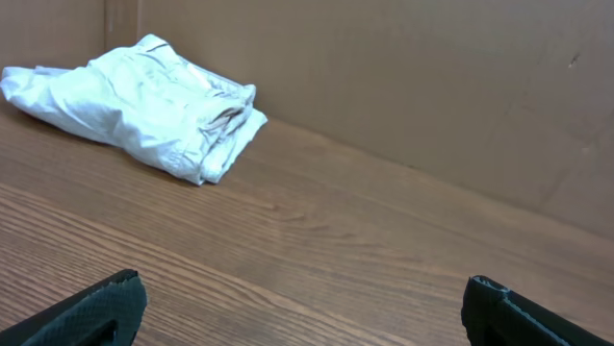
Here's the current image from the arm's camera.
The spot at pixel 505,76 appears at a camera distance of 52.6 cm.
The spot at pixel 260,143 sits 53.9 cm from the camera.
The z-distance from the camera to the spot at pixel 57,43 is 60.3 cm.
The difference in camera distance, the spot at pixel 543,18 minus the spot at pixel 254,232, is 12.1 cm.
The spot at pixel 512,53 is more remote from the camera than the spot at pixel 448,286 by 13.2 cm.
